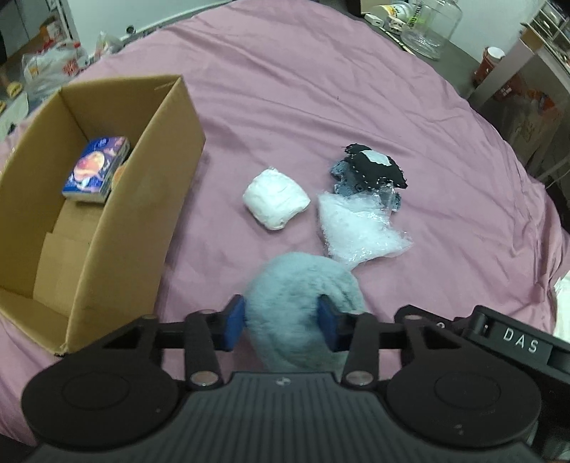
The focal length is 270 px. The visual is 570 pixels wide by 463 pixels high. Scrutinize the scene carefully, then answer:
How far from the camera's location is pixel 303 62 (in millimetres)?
318

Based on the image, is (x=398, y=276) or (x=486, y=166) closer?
(x=398, y=276)

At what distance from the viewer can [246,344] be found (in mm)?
187

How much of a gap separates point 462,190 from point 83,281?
0.375 meters

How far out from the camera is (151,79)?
0.527ft

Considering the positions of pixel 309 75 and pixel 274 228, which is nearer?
pixel 274 228

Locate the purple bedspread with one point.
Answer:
[302,107]

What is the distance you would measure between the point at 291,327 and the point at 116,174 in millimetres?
188

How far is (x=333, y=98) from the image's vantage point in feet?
0.972

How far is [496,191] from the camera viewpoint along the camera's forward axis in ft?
0.947

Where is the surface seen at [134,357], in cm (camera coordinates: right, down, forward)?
(-4.3, 3.5, 6.2)

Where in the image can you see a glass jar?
(431, 28)

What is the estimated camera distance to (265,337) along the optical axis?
0.130 meters

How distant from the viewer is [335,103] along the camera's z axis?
29.4cm

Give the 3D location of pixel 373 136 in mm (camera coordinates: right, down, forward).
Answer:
(104, -115, 274)

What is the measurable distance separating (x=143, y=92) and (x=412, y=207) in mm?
276

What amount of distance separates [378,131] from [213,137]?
0.630 feet

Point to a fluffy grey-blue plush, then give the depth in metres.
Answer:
(302,285), 0.141 metres

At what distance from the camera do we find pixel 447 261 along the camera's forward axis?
23.8 cm

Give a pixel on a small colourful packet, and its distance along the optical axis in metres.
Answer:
(96, 169), 0.199 metres

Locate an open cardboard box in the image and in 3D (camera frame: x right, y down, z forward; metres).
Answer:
[142,199], at (-0.086, -0.023, 0.147)

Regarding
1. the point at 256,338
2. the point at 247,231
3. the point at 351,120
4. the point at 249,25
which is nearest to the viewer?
the point at 256,338
